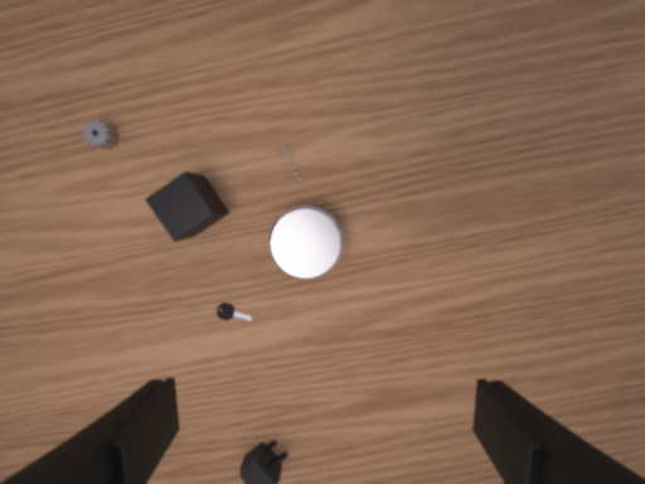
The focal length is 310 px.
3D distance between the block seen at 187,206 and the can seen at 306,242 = 5 inches
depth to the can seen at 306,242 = 14 inches
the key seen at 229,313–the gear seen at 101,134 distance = 10 inches
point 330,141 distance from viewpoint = 14 inches
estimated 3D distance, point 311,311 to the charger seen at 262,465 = 8 inches
